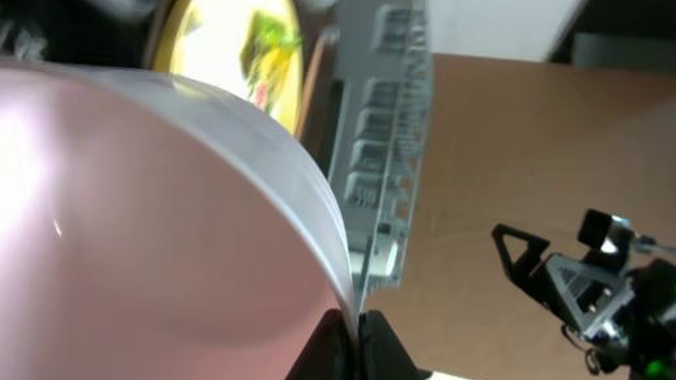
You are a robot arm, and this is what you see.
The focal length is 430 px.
Report the depth value at the spot at pixel (294, 376). Give it in centimetres. Return JSON.
=> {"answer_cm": 6.4}
From the camera's point of view, is the spot at pixel (98, 13) or the spot at pixel (654, 234) farther away? Return JSON.
=> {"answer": "spot at pixel (654, 234)"}
I want to know how far the spot at pixel (455, 64) is from the camera. Give it in centimetres. Return JSON.
=> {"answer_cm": 109.0}
what is distance of the spot at pixel (144, 31) to the camera
Give it in centimetres. Return JSON.
=> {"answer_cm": 22.4}
how far between the spot at pixel (450, 366) and the spot at pixel (98, 13)
Give it in centimetres. Return JSON.
=> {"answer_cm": 104.5}
What distance separates the spot at pixel (407, 264) from the camera (centimetres)? Return JSON.
=> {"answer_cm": 107.1}
I'd like the distance from the camera to the spot at pixel (450, 366). Give it in centimetres. Return JSON.
=> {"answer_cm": 102.6}
